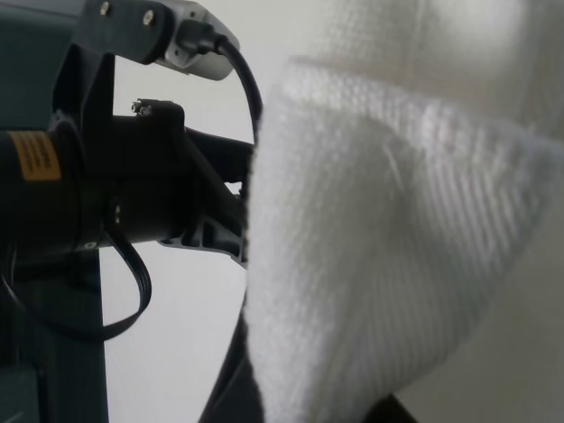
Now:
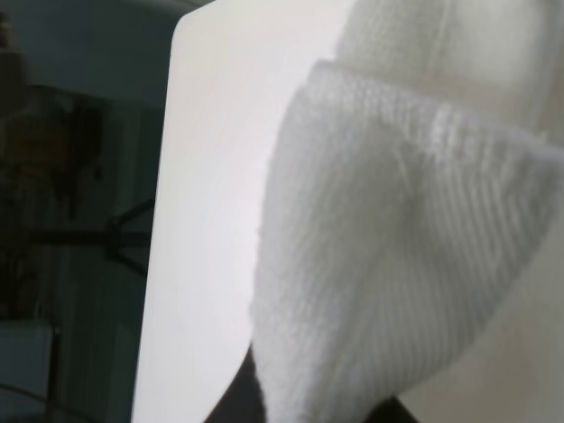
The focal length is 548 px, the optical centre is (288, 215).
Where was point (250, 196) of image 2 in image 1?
hidden
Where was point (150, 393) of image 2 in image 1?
[120, 411]
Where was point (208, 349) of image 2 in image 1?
[165, 356]
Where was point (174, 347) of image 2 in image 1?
[135, 361]
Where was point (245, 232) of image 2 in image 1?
hidden
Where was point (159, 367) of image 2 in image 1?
[124, 384]
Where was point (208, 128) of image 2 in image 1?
hidden
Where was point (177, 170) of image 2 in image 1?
hidden
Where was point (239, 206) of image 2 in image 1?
hidden
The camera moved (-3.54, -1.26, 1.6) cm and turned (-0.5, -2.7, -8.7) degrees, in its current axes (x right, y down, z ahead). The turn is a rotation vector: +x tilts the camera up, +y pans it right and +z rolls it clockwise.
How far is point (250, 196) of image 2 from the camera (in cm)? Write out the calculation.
Same point in image 1: hidden, so can't triangulate
Depth ≈ 45.4 cm
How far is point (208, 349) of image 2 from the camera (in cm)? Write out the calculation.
Same point in image 1: (165, 356)
Lens distortion: small
With the camera's turn undone = (165, 356) rotated by (0.5, 2.7, 8.7) degrees = (173, 332)
Parallax in x = 173 - 208 = -35 px
Pixels from centre = 173 - 288 = -115 px
Depth = (focal length · move right - pixels from centre · move ahead) / parallax = (548 · (-3.54) - (-115) · 1.6) / (-35) = (-1939.92 - (-184)) / (-35) = -1755.92 / (-35) = 50.2 cm
